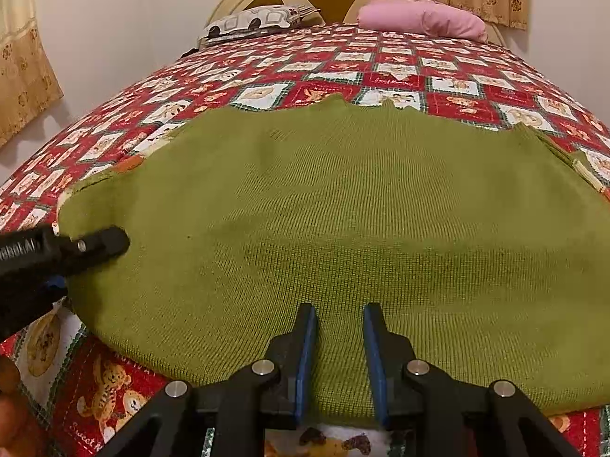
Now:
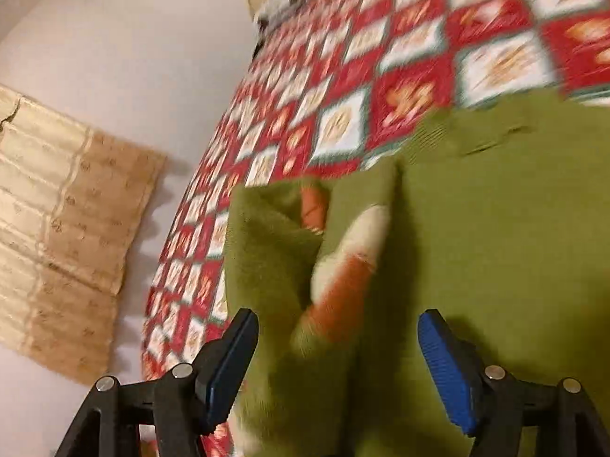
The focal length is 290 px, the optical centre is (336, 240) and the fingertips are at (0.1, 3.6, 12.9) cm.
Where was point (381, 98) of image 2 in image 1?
[299, 90]
